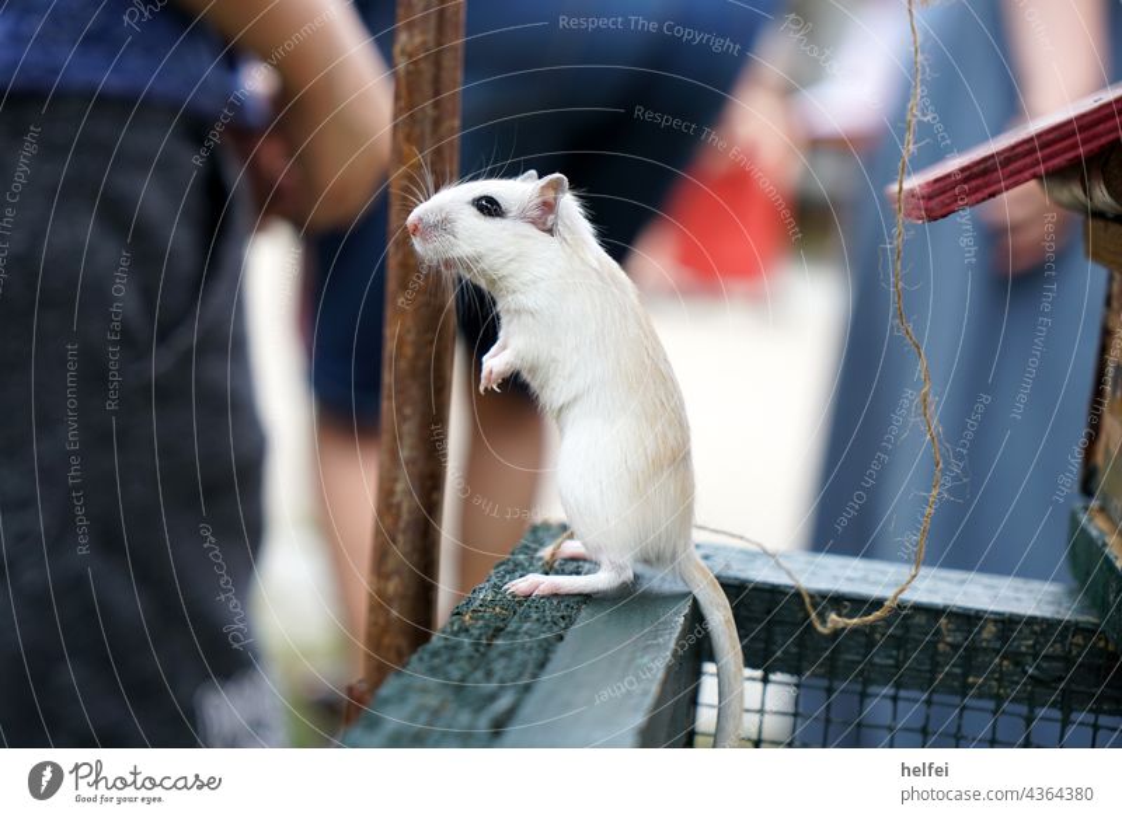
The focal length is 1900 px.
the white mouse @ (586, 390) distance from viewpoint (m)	0.42
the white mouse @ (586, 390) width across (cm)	4
